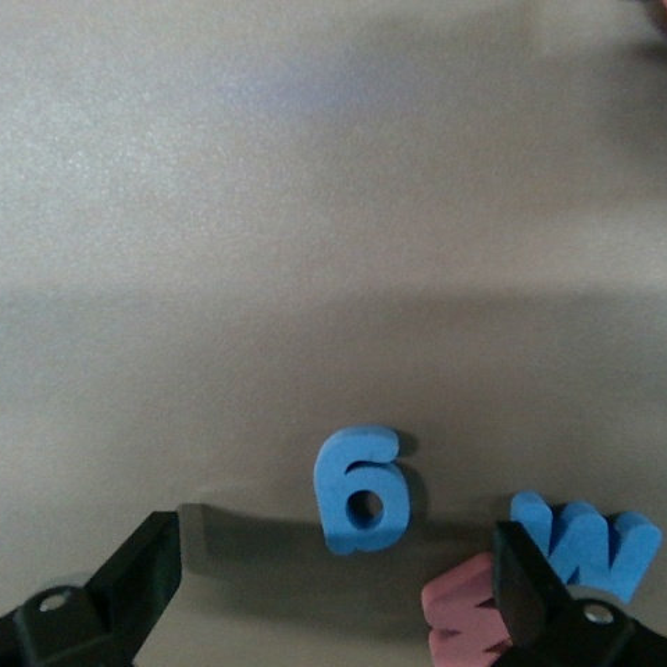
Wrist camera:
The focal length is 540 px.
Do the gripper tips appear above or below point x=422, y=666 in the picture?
above
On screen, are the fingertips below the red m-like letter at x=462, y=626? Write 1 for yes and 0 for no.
0
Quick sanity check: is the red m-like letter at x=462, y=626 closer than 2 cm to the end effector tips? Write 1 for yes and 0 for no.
0
